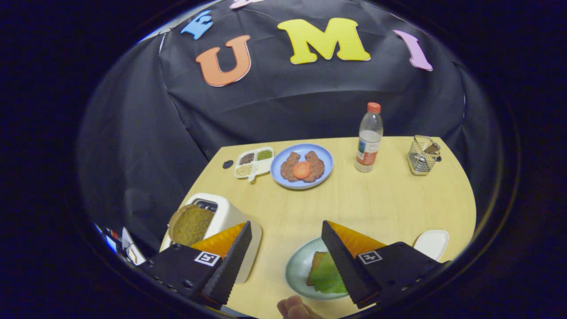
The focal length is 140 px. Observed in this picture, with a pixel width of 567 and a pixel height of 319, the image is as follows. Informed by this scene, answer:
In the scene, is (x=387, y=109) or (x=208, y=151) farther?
(x=208, y=151)

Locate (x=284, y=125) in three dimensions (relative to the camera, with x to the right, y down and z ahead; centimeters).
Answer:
(-1.6, -21.3, 69.3)

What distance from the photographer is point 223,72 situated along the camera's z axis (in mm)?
520

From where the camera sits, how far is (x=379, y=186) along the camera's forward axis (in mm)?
346

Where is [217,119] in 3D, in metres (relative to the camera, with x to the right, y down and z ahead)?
(-0.401, -0.280, 0.708)

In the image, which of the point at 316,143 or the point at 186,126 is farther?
the point at 186,126

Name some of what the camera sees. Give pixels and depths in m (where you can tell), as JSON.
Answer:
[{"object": "wooden table", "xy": [381, 203], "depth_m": 0.302}, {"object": "pale green plate", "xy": [296, 265], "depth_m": 0.220}, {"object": "leafy greens", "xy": [327, 278]}, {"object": "compartment dish", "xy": [254, 161], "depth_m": 0.536}, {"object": "white toaster", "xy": [225, 216], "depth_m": 0.194}, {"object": "wire basket", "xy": [423, 155]}]

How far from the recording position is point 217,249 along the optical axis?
7.9cm

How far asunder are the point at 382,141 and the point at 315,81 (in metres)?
0.415

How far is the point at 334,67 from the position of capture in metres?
0.453

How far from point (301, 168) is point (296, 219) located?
0.177m

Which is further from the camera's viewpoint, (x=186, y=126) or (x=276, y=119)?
(x=186, y=126)

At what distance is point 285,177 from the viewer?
0.438m

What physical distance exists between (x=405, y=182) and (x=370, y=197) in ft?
0.475

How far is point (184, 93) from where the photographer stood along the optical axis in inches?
23.09

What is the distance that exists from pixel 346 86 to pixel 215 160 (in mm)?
747

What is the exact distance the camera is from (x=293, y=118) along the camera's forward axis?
65.9 cm

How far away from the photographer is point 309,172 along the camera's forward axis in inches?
16.60
